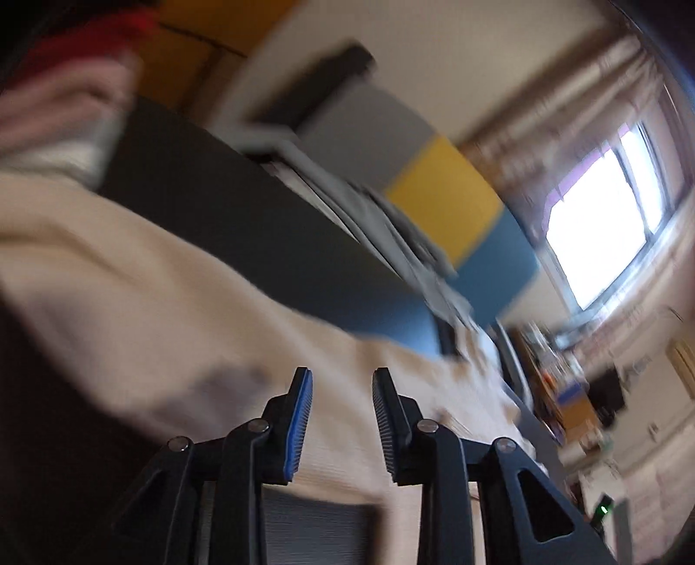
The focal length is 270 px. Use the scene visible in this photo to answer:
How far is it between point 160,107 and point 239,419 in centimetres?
53.1

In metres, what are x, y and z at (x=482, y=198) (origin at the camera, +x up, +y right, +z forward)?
(0.399, 0.541, 0.873)

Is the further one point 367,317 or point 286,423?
point 367,317

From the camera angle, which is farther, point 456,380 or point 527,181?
point 527,181

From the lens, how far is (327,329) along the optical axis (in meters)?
0.228

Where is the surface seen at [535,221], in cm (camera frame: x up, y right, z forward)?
(34.5, 82.2, 88.3)

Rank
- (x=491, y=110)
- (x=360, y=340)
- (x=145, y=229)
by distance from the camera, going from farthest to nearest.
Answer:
1. (x=491, y=110)
2. (x=360, y=340)
3. (x=145, y=229)

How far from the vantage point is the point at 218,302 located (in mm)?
168

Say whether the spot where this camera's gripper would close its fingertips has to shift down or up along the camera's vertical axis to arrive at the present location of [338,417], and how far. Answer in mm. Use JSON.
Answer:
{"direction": "down", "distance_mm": 44}

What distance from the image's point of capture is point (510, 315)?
138.0 cm

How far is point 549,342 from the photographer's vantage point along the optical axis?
1333 millimetres

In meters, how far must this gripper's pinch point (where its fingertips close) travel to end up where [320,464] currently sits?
0.066

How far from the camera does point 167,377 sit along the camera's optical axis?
0.118 meters

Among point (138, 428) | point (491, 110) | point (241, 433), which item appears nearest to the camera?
point (241, 433)

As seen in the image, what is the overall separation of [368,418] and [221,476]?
0.152 meters

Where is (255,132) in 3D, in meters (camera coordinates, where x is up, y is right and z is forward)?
(0.421, -0.215, 0.541)

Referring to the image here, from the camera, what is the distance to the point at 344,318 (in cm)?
26.9

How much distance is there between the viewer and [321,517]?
12.0cm

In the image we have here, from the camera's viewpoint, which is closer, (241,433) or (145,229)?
(241,433)

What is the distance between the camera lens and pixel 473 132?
2.974 ft

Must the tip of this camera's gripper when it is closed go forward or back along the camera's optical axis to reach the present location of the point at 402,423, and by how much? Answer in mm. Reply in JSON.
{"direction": "back", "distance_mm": 48}

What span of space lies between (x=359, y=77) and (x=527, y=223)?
905mm

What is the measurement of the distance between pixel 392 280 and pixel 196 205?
1.003ft

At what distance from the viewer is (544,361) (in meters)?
1.170

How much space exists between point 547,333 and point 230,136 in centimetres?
189.0

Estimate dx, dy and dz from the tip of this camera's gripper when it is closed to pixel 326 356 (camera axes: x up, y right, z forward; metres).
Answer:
(-0.007, -0.011, 0.074)

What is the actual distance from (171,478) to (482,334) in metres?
1.076
